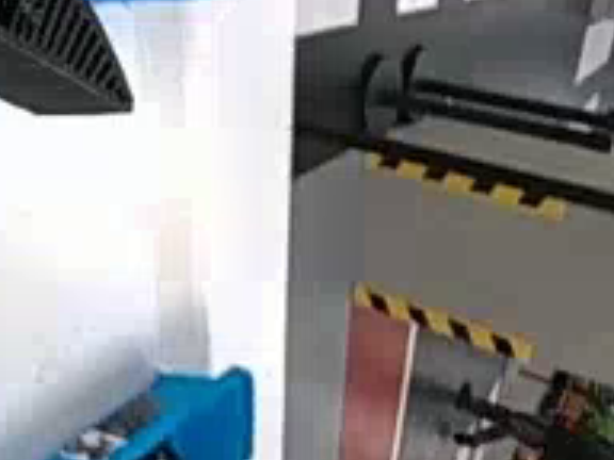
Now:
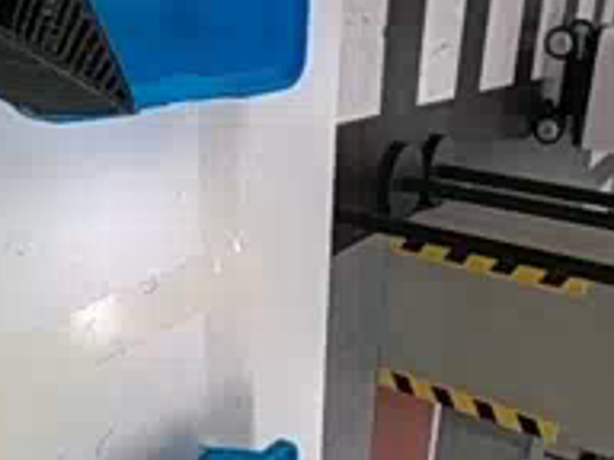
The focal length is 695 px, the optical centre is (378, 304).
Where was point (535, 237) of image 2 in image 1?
[515, 156]
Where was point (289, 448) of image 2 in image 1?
[244, 378]
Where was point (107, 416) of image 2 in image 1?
[46, 344]
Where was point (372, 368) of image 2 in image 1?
[346, 289]
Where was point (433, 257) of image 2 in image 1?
[410, 174]
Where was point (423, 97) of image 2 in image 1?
[404, 5]
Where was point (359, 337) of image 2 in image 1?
[335, 255]
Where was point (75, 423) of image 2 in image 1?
[10, 351]
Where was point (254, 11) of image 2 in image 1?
out of view
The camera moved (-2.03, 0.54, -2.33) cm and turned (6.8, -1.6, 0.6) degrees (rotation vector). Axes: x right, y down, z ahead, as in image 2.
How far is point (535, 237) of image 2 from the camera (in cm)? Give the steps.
In image 1: (515, 156)
Lens distortion: small
Without the rotation = (515, 156) rotated by (-6.8, 1.6, -0.6) degrees = (532, 238)
Shift in x = 532 − 535 = -3 px, too small to triangulate
Estimated depth ≈ 275.6 cm
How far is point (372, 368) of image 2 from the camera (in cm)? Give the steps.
In image 1: (346, 289)
Lens distortion: small
Without the rotation = (346, 289) rotated by (-6.8, 1.6, -0.6) degrees = (366, 372)
Shift in x = 366 − 372 = -6 px, too small to triangulate
Estimated depth ≈ 296.6 cm
